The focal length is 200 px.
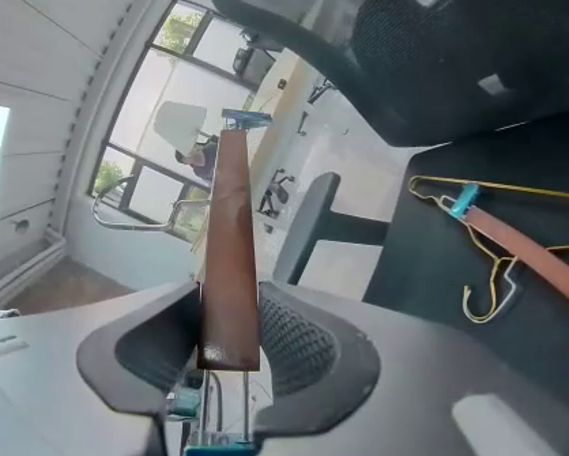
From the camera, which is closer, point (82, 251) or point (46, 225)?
point (46, 225)

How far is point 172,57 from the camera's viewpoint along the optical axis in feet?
6.555

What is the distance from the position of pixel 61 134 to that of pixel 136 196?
4.701 feet

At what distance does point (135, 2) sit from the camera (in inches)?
46.62

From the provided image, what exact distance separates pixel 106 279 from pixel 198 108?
3425mm

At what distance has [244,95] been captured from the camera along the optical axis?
2.564 meters

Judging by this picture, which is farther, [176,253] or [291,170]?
[176,253]

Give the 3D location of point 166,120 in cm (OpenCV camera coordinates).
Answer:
(-43.0, -39.6, 60.7)

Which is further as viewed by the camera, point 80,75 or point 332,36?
point 80,75

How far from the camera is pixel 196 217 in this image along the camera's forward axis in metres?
2.983

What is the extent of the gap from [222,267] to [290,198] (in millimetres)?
2028

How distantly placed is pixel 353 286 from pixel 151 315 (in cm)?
114.2

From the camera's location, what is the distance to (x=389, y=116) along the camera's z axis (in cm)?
33.5

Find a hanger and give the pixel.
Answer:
(229, 249)

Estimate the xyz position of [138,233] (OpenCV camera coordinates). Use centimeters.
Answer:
(-213.8, 17.1, 258.1)

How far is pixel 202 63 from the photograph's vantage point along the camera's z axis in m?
2.167

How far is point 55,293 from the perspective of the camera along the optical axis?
5.577 feet

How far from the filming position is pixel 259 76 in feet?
6.530
